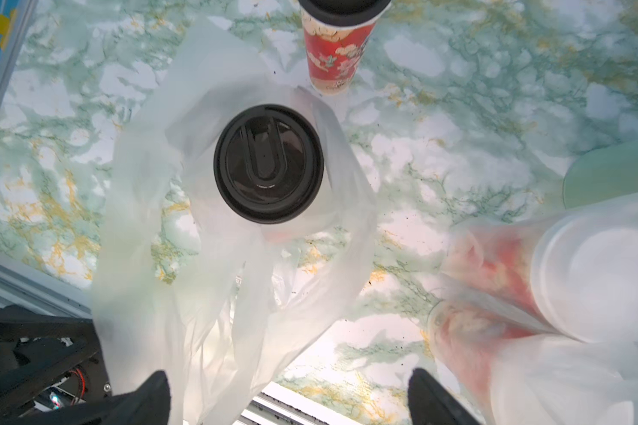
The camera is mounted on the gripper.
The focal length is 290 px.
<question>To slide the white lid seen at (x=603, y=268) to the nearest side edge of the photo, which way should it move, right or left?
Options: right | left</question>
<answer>right</answer>
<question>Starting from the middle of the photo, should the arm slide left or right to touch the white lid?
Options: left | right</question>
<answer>right</answer>
